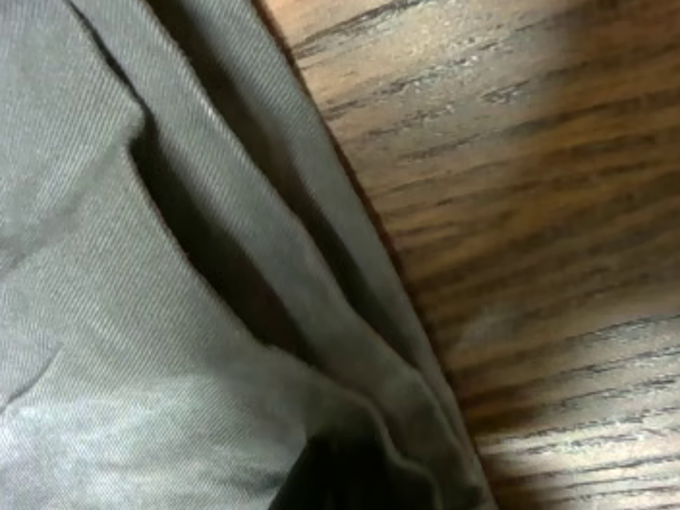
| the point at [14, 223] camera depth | 8 centimetres. |
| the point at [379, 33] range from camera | 7 centimetres. |
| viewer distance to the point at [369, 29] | 7 centimetres. |
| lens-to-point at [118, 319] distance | 9 centimetres. |
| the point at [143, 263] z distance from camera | 8 centimetres. |
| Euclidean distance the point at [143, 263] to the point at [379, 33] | 4 centimetres. |
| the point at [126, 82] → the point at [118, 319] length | 3 centimetres. |
